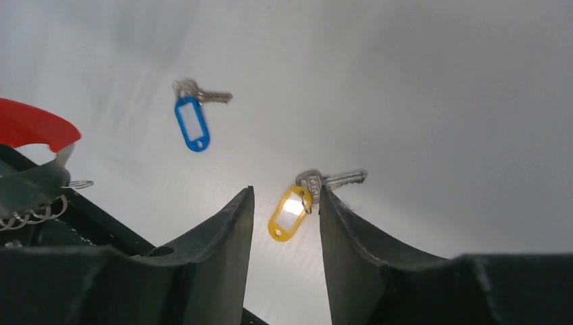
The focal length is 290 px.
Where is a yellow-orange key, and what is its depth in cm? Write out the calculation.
Location: (293, 209)
Edges: (272, 236), (307, 189)
Size in the image = √((307 − 272)² + (236 − 189)²) = 59 px
Actual size ≈ 4.9 cm
Depth = focal length × actual size ÷ size in the image = 290 × 4.9 ÷ 59 = 24.1 cm
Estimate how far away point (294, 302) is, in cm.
23.5
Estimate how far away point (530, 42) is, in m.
0.182
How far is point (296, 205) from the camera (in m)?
0.230
